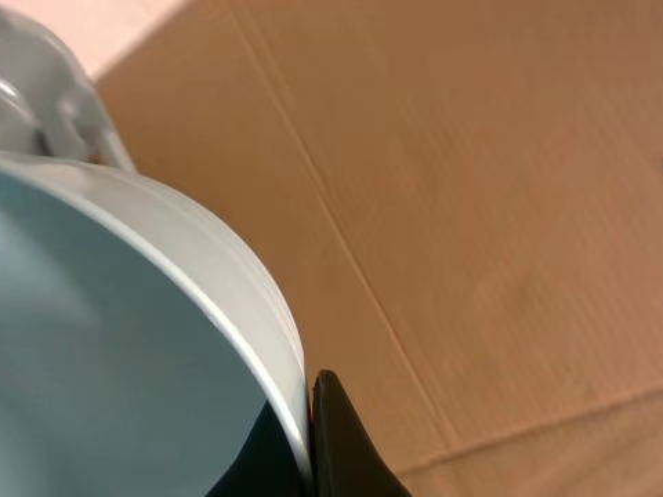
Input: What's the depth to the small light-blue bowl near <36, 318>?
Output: Approximately 4.6 inches
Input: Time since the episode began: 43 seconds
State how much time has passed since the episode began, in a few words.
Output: 43 seconds
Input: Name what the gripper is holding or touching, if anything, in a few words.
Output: the rim of a bowl
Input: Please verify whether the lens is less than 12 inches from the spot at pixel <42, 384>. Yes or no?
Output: Yes
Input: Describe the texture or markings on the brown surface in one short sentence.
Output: The brown surface has faint parallel ridges and a straight crease running across it.
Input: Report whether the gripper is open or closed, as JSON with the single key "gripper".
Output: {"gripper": "closed"}
